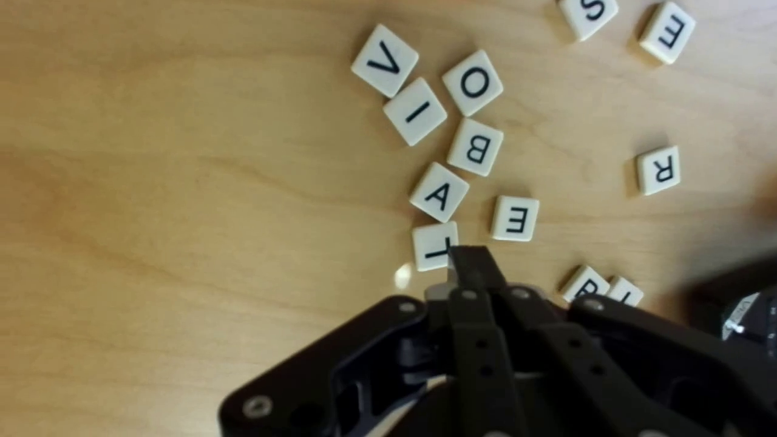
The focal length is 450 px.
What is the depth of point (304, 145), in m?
0.16
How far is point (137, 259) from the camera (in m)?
0.16
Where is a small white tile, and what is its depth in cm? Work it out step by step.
Location: (473, 82)
Edge pixels: (452, 97), (494, 69)
Apparent size = √((494 − 452)² + (97 − 69)²) = 50 px
Real size ≈ 1.9 cm
Distance = focal length × real size ÷ apparent size = 450 × 1.9 ÷ 50 = 17.1 cm
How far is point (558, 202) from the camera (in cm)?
19.6
